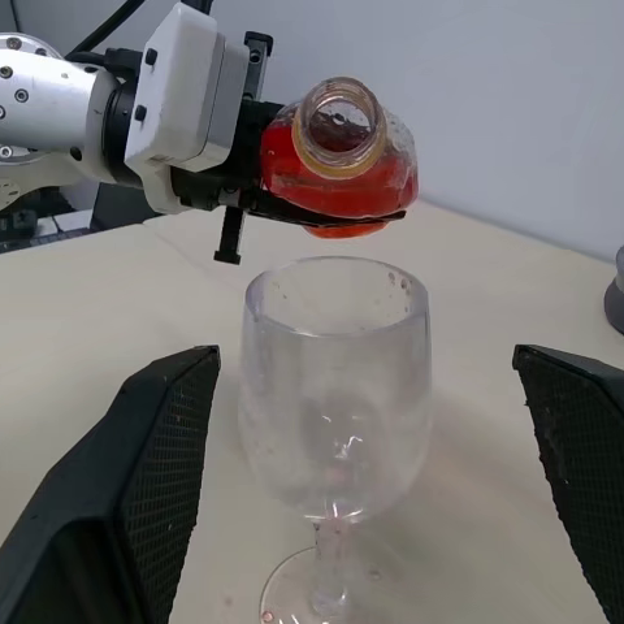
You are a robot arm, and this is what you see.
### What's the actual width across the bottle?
5.9 centimetres

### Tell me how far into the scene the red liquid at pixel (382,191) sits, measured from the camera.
18.7 centimetres

